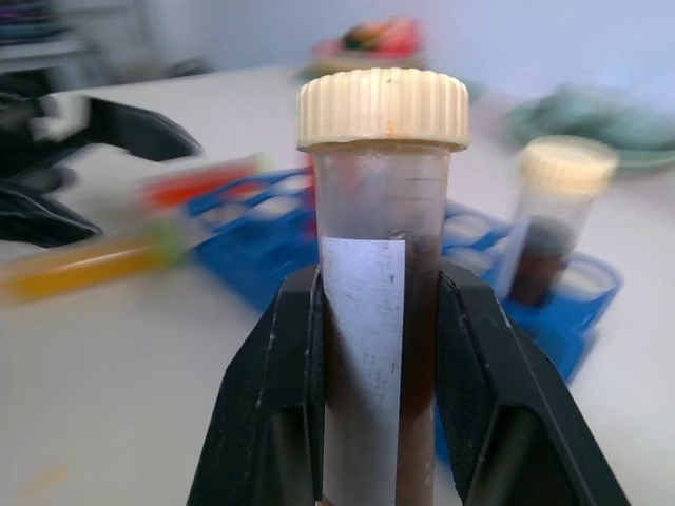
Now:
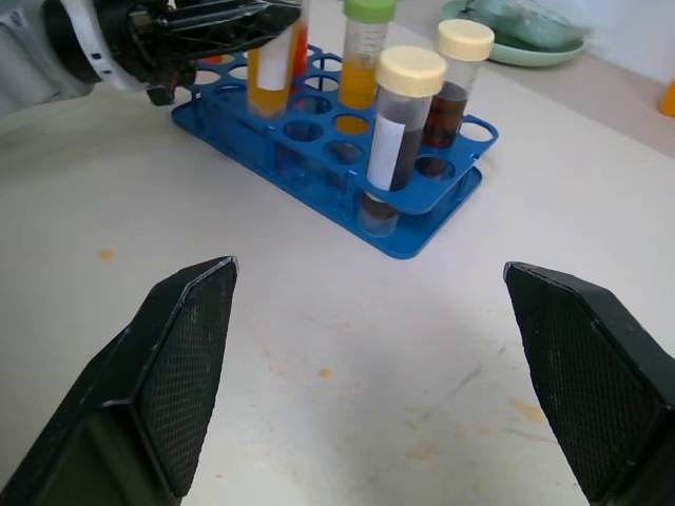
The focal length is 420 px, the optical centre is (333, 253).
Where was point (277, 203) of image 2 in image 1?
hidden
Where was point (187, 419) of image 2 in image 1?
on the gripper
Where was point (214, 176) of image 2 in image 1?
[232, 331]
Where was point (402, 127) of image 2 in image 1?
hidden
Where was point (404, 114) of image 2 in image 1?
hidden
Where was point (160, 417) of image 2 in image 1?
on the gripper
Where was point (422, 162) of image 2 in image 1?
hidden
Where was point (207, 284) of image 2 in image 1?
on the gripper
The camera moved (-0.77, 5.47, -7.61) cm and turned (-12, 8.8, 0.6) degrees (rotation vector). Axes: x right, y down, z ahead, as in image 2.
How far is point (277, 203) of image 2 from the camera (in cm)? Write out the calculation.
In image 1: hidden, so can't triangulate
Depth ~ 30.6 cm
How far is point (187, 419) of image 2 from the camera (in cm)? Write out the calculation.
In image 1: it moves with the camera, so can't triangulate
Depth ~ 7.1 cm
